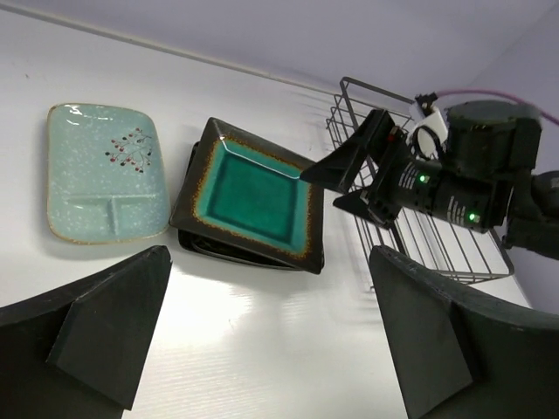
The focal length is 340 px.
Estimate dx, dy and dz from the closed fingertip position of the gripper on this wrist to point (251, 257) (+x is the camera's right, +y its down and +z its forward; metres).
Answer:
(-0.035, 0.041, 0.300)

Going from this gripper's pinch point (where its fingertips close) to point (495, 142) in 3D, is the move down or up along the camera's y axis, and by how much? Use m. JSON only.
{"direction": "up", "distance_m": 0.075}

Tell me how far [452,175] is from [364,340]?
277mm

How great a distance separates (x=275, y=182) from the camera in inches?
20.40

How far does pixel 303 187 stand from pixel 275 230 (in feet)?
0.338

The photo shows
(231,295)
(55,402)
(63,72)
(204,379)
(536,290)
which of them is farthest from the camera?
(536,290)

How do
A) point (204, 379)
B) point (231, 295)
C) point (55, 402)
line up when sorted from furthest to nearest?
1. point (231, 295)
2. point (204, 379)
3. point (55, 402)

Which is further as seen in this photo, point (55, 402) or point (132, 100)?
point (132, 100)

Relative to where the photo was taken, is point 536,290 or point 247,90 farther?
point 536,290

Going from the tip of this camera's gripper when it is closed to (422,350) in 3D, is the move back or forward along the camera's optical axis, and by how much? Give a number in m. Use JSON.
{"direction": "back", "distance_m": 0.052}

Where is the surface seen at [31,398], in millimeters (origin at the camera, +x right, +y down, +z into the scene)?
(-52, 38, 71)

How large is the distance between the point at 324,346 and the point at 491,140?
0.318m

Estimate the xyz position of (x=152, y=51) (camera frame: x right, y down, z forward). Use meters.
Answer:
(-0.236, -0.298, 0.618)

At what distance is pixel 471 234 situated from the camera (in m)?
0.759

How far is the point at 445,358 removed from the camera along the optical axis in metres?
0.085

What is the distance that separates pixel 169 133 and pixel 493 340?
1.752 ft

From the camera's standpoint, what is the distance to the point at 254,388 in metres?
0.387

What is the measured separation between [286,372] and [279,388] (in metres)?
0.021

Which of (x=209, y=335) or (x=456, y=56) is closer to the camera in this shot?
(x=209, y=335)

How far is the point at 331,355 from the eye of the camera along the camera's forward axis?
45.1 centimetres

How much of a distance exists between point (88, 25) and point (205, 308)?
0.531m

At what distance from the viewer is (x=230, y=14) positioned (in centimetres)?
63.7

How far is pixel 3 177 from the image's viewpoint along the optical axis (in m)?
0.387

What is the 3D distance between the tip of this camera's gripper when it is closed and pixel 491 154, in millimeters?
233

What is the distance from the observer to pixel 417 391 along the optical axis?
0.335ft

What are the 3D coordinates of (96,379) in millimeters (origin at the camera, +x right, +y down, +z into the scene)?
(-51, 45, 93)

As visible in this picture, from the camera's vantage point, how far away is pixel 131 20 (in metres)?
0.609
